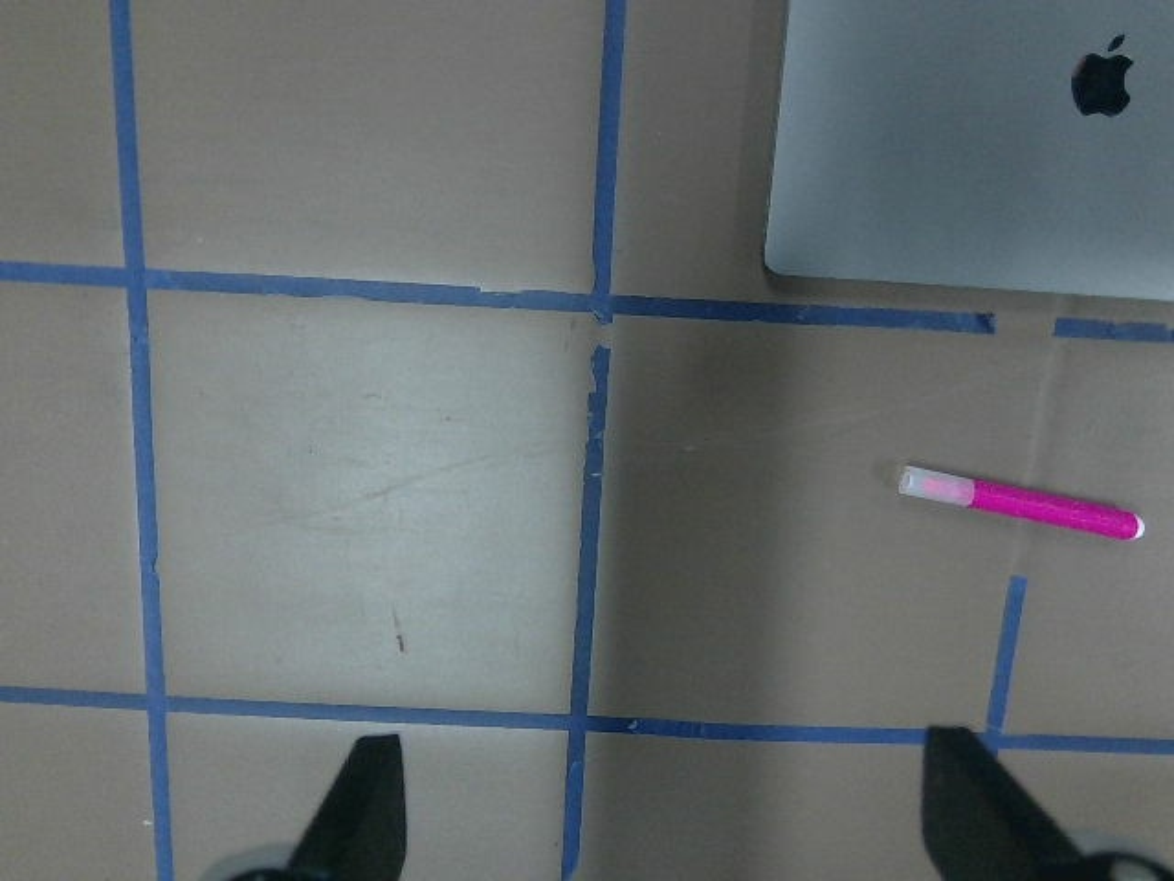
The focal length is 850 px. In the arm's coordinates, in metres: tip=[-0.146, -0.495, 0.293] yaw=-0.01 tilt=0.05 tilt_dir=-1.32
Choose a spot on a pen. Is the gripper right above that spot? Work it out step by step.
Pen: pixel (1018, 501)
Going straight down, the gripper lands at: (610, 458)
Gap right in the image ≈ 0.216 m
Gap up in the image ≈ -0.026 m
Image right, in the arm's axes = (cos(yaw), sin(yaw)) = (cos(-0.01), sin(-0.01)) = (1.000, -0.010)
Image up, in the arm's axes = (-sin(yaw), cos(yaw)) = (0.010, 1.000)
Move = gap right * image right + gap up * image up = 0.216 * (1.000, -0.010) + (-0.026) * (0.010, 1.000) = (0.216, -0.028) m
New position = tip + move = (-0.146, -0.495) + (0.216, -0.028) = (0.070, -0.523) m
Distance to move = sqrt(0.216^2 + (-0.028)^2) = 0.218 m
Lined up (within 0.02 m)? 0.218 >= 0.02, so no
